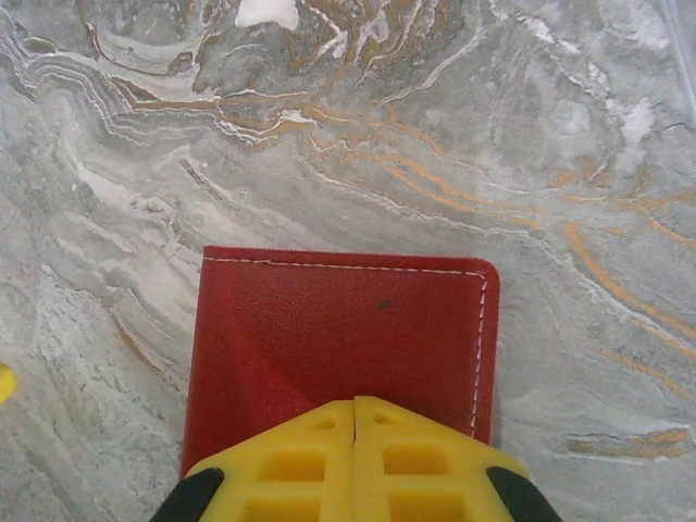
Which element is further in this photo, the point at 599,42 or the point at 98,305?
the point at 98,305

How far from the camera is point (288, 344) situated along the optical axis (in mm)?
101

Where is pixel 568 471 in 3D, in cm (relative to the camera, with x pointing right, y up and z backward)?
(4.9, -4.7, -9.5)

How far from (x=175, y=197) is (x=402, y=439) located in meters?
0.101

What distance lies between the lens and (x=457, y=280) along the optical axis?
0.094 m

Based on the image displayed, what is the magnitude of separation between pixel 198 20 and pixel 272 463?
5.19 inches

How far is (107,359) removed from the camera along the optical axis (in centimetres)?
13.7

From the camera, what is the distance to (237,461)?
6.7cm

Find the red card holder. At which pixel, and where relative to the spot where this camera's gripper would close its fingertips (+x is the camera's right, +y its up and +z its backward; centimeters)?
(337, 337), offset (-0.4, 1.8, -0.4)

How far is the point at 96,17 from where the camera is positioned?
0.482 ft

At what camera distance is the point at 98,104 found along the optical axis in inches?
5.68

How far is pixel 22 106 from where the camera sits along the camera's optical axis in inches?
6.13

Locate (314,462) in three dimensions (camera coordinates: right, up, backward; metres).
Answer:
(-0.006, -0.034, -0.072)

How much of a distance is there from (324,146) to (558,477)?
10.0cm

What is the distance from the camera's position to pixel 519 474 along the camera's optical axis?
0.062 m

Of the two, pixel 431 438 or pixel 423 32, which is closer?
pixel 431 438

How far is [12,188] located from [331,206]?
0.126 meters

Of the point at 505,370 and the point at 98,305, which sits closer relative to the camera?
the point at 505,370
